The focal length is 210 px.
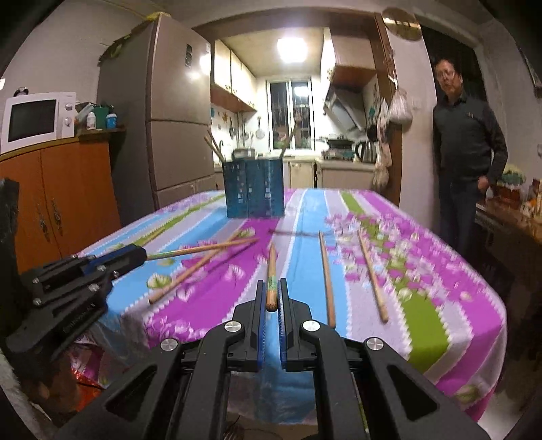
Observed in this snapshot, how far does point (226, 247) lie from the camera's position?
1.136ft

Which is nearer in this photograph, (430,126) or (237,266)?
(237,266)

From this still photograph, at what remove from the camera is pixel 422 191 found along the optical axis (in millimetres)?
1228

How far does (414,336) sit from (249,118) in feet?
12.293

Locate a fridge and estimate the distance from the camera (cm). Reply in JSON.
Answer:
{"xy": [169, 118], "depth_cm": 86.8}

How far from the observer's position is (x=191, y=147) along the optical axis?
1.093 metres

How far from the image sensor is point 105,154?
751 mm

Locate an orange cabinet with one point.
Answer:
(61, 190)

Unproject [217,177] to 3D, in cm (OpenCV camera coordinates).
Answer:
(-47.0, -48.3, 178.9)

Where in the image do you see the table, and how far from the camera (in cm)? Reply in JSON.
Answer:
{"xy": [440, 305], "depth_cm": 16.1}

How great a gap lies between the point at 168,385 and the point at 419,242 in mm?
404

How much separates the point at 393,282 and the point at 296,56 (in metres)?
3.181

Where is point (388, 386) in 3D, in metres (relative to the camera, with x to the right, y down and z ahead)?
(0.035, 0.046, 0.042)

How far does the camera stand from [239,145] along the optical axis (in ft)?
10.986

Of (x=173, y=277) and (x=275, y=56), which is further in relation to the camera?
(x=275, y=56)

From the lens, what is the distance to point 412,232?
1.162ft

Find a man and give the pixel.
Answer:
(467,149)

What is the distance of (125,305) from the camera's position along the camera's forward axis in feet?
0.643

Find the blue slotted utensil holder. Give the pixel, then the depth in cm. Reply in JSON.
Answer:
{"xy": [254, 188], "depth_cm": 46.7}

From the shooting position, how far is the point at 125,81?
2.342ft

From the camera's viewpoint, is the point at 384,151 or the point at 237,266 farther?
the point at 384,151

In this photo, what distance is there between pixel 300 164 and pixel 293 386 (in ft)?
10.099
